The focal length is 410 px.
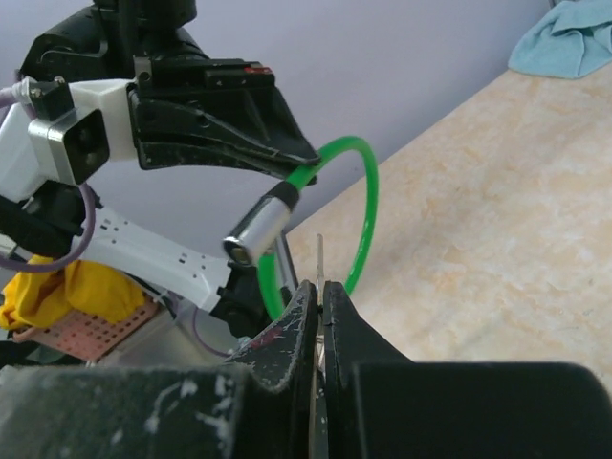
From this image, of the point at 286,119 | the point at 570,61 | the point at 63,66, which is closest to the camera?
the point at 286,119

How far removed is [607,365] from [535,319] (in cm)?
8.3

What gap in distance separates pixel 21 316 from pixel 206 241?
0.371 metres

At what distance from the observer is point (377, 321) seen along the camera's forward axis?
0.577m

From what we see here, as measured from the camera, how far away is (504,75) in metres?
0.783

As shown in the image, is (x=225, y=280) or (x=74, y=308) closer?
(x=225, y=280)

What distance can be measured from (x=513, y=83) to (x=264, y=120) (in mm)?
638

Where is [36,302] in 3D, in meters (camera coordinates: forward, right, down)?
(0.842, -0.526, 0.144)

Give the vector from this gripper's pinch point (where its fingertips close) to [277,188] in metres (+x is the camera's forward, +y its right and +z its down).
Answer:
(0.104, -0.024, -0.046)

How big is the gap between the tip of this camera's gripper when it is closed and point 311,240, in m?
0.661

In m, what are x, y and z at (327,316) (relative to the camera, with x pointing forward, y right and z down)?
(0.108, 0.006, 0.023)

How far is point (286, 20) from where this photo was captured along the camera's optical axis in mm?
716

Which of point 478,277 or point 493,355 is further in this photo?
point 478,277

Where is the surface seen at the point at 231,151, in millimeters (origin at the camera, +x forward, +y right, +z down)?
(287, -50, -53)

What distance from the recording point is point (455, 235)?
1.933ft

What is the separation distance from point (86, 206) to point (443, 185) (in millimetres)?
524

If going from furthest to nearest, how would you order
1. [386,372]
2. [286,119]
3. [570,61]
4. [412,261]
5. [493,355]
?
1. [570,61]
2. [412,261]
3. [493,355]
4. [286,119]
5. [386,372]

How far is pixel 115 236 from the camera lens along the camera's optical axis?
0.543 meters

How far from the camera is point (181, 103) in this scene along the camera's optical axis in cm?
28.0

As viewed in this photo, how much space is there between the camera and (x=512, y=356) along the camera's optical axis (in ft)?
1.407

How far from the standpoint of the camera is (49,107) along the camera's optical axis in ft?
0.841

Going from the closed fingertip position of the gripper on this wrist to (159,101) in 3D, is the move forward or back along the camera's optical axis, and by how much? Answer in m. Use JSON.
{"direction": "forward", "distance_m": 0.121}

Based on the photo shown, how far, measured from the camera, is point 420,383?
0.032m

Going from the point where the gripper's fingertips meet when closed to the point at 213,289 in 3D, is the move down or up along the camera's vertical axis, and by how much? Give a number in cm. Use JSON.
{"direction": "down", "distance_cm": 5.9}

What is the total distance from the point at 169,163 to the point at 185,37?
11.8 centimetres

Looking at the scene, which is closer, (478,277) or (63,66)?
(63,66)

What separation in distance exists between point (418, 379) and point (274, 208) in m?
0.212
